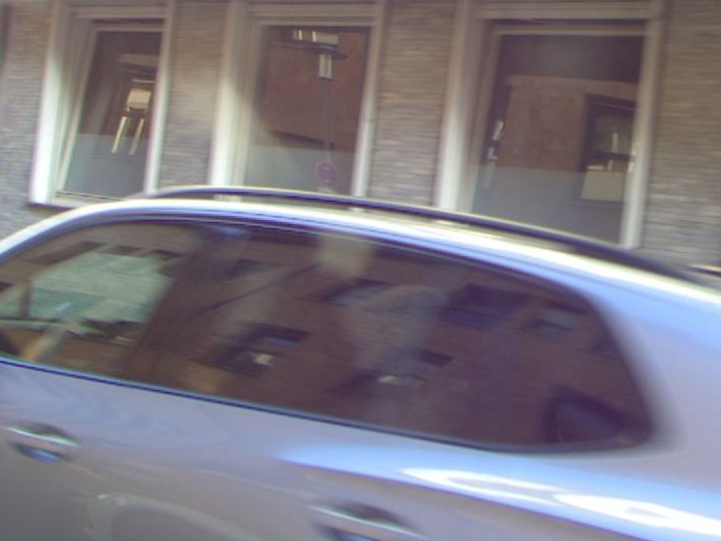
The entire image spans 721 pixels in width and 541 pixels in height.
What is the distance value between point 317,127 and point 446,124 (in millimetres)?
5400

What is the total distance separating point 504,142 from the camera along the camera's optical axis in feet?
20.9

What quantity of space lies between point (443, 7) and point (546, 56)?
0.70m

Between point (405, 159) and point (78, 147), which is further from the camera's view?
point (78, 147)

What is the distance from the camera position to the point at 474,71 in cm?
612

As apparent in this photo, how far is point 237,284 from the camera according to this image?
2466 millimetres

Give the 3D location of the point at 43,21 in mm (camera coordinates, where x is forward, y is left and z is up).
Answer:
(8128, 2430, 1858)

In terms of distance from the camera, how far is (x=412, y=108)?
6.19 m

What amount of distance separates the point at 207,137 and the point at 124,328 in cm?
342

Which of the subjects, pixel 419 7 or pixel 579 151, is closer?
pixel 419 7

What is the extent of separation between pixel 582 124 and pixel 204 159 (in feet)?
10.0

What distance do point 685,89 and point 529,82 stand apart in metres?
1.23

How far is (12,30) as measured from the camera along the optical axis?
8320 mm

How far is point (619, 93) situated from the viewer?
339 inches

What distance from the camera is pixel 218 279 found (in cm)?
248

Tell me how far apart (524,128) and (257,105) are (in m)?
2.07

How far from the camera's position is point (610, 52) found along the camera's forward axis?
789 cm

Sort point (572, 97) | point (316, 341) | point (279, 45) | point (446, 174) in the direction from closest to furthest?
point (316, 341), point (446, 174), point (279, 45), point (572, 97)

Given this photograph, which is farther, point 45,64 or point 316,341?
point 45,64

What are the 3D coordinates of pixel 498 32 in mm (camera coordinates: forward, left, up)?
(6214, -859, 1415)

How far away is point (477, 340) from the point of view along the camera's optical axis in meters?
2.11

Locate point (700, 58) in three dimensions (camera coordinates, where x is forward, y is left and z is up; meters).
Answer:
(5.23, -1.81, 1.08)

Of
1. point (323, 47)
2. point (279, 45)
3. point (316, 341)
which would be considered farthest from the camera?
point (323, 47)
